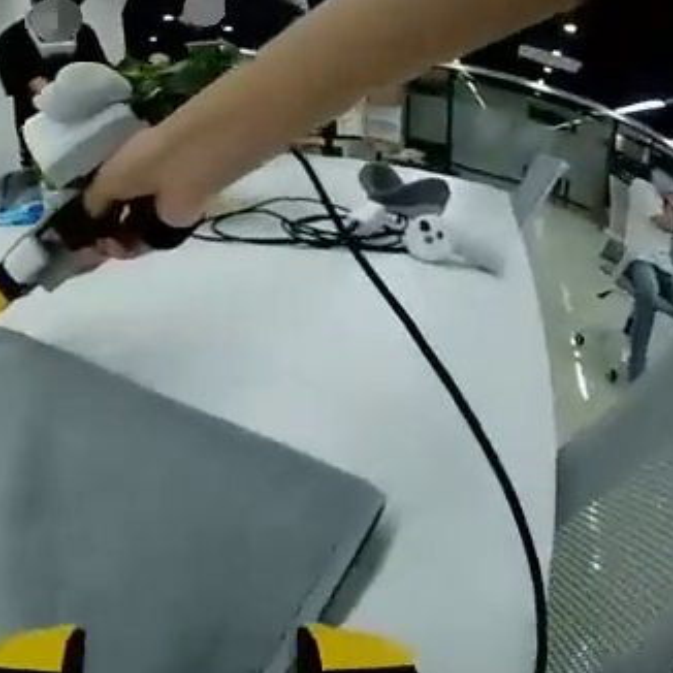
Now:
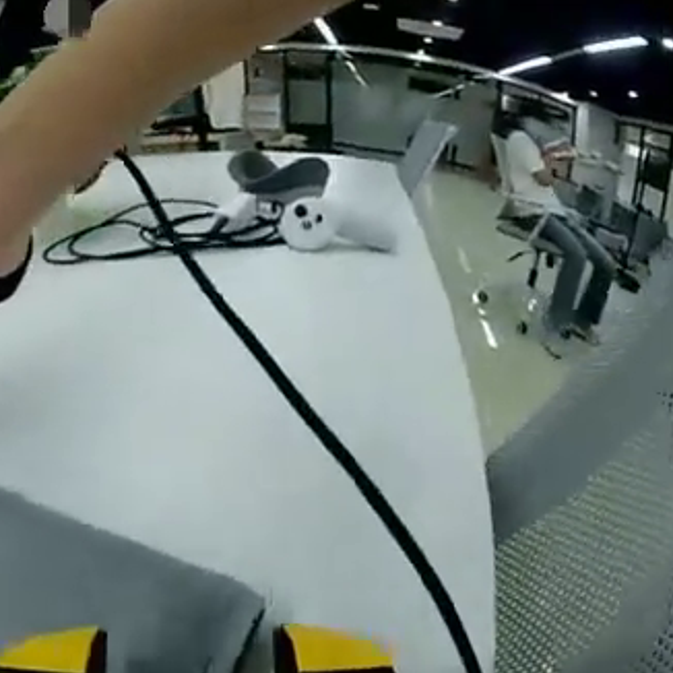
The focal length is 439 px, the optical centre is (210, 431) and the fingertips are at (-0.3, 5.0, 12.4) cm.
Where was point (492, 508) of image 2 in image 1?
[557, 492]
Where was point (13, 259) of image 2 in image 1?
[196, 214]
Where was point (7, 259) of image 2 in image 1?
[192, 213]
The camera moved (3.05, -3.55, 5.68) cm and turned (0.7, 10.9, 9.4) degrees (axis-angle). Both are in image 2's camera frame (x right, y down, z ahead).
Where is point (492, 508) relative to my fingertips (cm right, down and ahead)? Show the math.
Match in image 1: (557, 492)
Lens distortion: too large to triangulate
Estimated depth ≈ 18.8 cm
Right of the camera ≈ 14.5 cm
Down from the camera ≈ 3.9 cm
Offset = (right, down, depth) − fingertips = (14.5, 3.9, 18.8) − (-0.3, 5.0, 12.4) = (14.8, -1.1, 6.4) cm
Between the fingers? no
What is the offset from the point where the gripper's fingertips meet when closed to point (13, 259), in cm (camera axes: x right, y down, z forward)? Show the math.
Match in image 1: (196, 214)
Lens distortion: too large to triangulate
Estimated depth ≈ 18.0 cm
Right of the camera ≈ -9.2 cm
Down from the camera ≈ -8.1 cm
Offset = (right, down, depth) − fingertips = (-9.2, -8.1, 18.0) − (-0.3, 5.0, 12.4) = (-8.9, -13.1, 5.6) cm
Between the fingers? no
